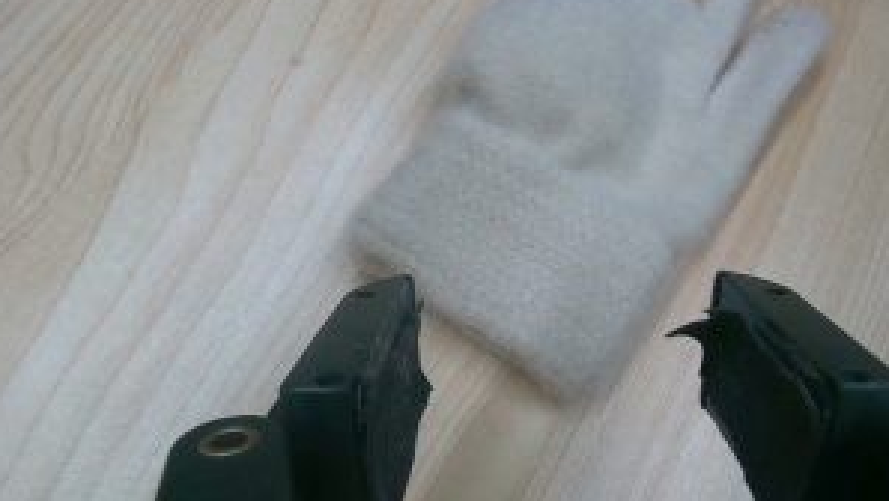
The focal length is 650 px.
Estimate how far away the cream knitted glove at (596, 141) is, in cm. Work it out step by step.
Actual span ≈ 8.9 cm
Opposite edges: (457, 49), (718, 223)
Apparent span = √((718 − 457)² + (223 − 49)²) = 314 px
Depth = focal length × actual span ÷ apparent span = 650 × 8.9 ÷ 314 = 18.4 cm
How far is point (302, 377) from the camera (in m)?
0.079
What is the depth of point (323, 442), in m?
0.077
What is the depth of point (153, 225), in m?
0.171
